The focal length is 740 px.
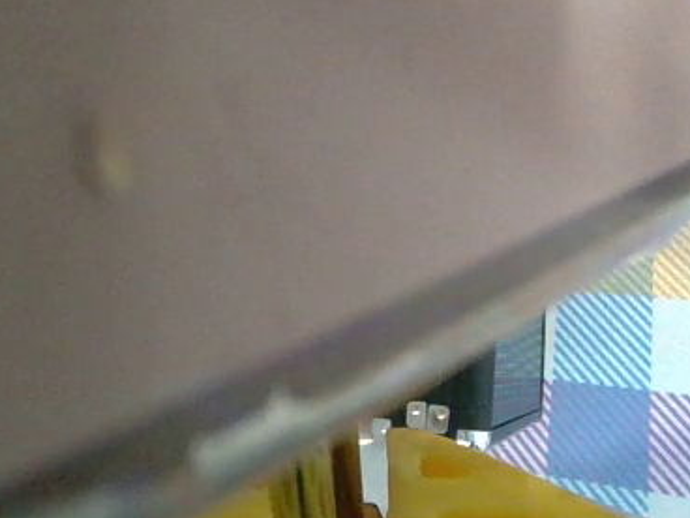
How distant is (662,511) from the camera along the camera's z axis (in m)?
0.662

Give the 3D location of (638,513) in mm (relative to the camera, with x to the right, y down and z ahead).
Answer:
(257, 221, 667)

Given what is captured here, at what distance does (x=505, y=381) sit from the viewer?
16.91 inches

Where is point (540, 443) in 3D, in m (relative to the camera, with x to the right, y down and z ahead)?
(0.183, 0.171, 0.706)

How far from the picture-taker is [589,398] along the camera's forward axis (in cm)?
70.4

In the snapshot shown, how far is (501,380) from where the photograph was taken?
0.412 meters

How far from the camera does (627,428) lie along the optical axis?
2.255ft

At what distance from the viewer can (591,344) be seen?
71.7 cm

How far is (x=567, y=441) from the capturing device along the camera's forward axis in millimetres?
700

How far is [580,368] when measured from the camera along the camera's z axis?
71.4 centimetres

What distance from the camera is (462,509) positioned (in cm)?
7.4
